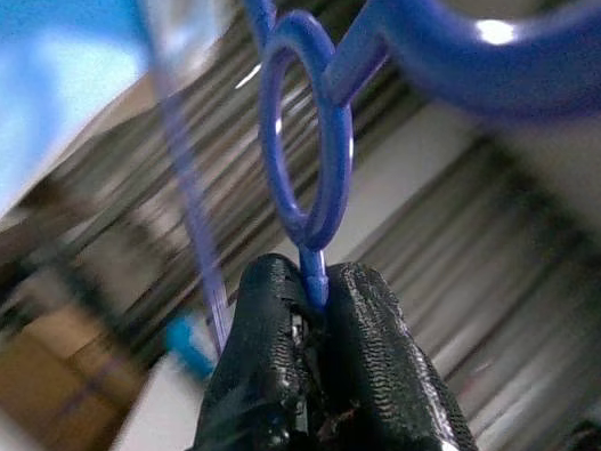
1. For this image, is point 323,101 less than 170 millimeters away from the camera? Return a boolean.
True
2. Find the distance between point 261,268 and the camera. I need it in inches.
3.1 inches
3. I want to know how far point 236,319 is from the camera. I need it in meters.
0.071 meters
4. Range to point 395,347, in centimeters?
6.6 centimeters
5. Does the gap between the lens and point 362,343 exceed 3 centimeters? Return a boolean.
True
